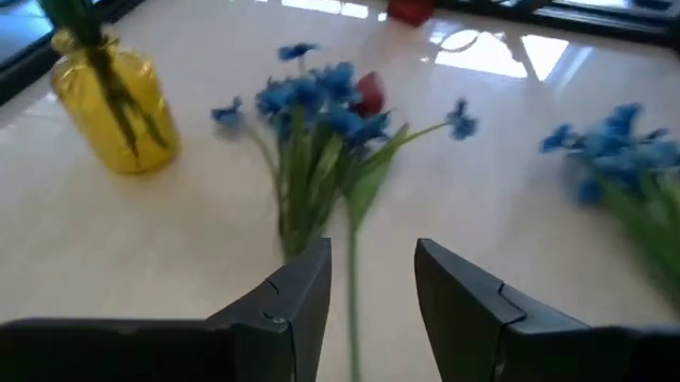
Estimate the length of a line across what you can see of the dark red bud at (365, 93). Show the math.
True span ~ 3.3 cm
Edges: (360, 79), (373, 115)
Span in pixels = sqrt((373 - 360)**2 + (115 - 79)**2) = 38 px
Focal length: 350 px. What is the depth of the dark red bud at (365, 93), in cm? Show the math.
Depth = focal length * true span / span in pixels = 350 * 3.3 / 38 = 30.4 cm
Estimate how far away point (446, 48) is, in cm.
43.2
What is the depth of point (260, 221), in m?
0.252
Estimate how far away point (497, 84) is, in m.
0.391
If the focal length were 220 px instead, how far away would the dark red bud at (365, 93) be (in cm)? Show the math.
Depth = focal length * true span / span in pixels = 220 * 3.3 / 38 = 19.1 cm
